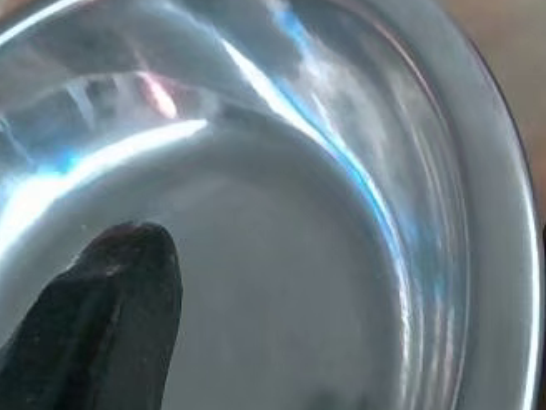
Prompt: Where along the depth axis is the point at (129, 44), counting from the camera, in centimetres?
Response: 16.4

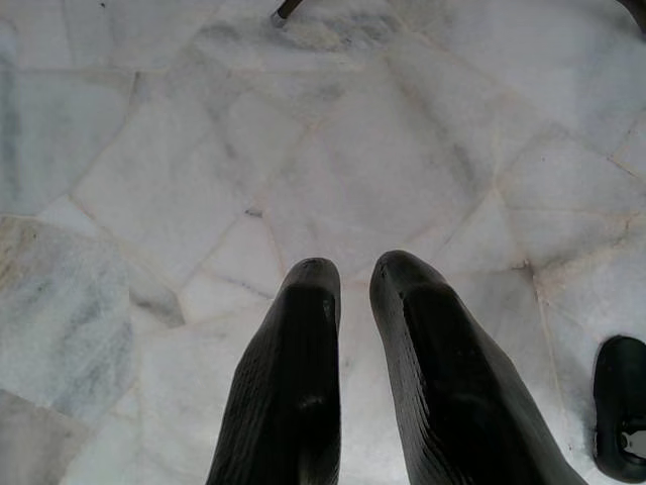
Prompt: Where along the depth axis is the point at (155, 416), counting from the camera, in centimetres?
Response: 73.5

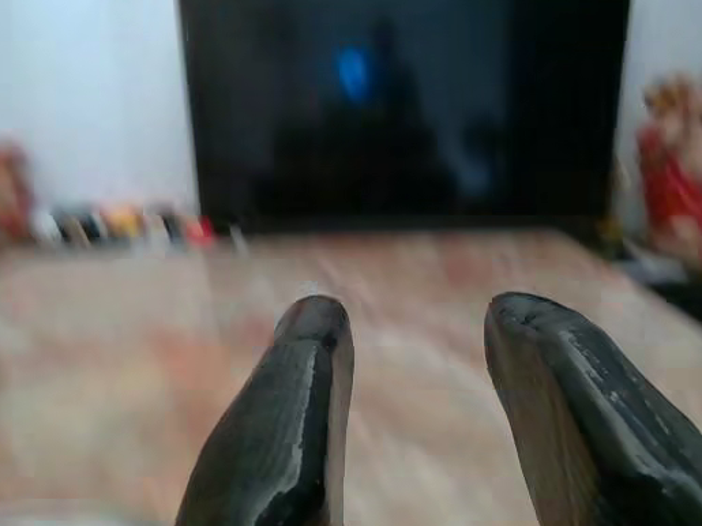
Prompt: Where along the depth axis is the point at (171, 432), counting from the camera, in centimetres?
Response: 35.6

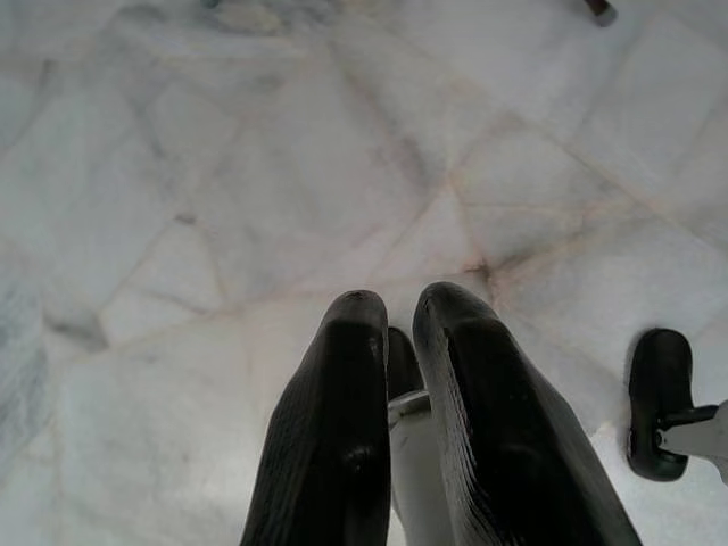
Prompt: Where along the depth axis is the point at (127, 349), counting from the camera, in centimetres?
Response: 72.0

